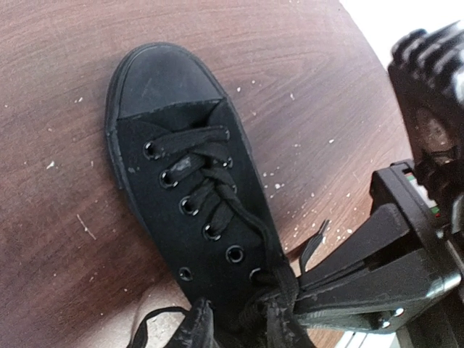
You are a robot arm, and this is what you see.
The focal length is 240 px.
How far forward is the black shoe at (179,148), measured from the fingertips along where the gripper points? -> roughly 4.8 centimeters
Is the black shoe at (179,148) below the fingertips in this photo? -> no
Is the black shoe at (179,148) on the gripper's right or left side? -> left
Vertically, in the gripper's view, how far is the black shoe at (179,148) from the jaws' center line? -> 5.3 centimeters up
